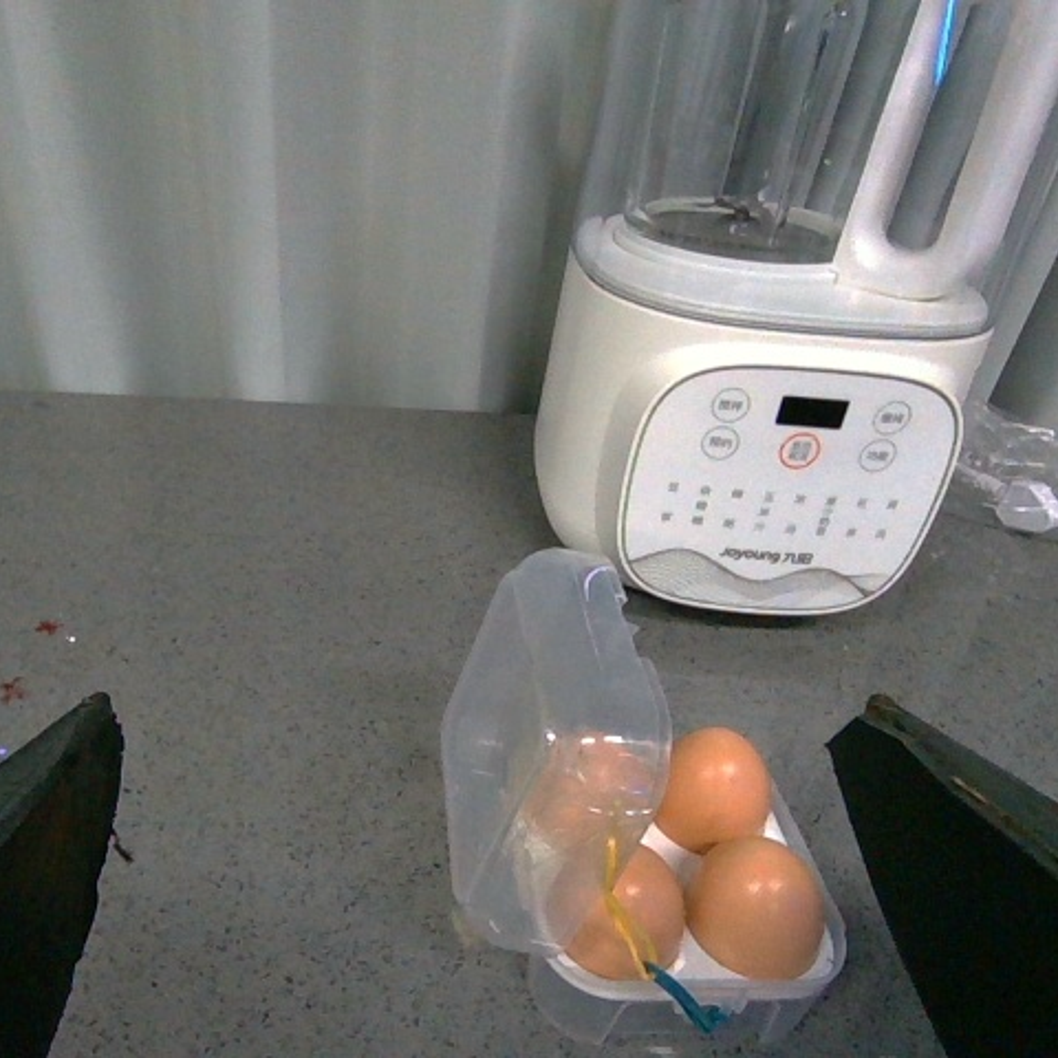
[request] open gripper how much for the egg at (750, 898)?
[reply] About 4.1 centimetres
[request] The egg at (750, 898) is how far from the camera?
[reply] About 26.4 centimetres
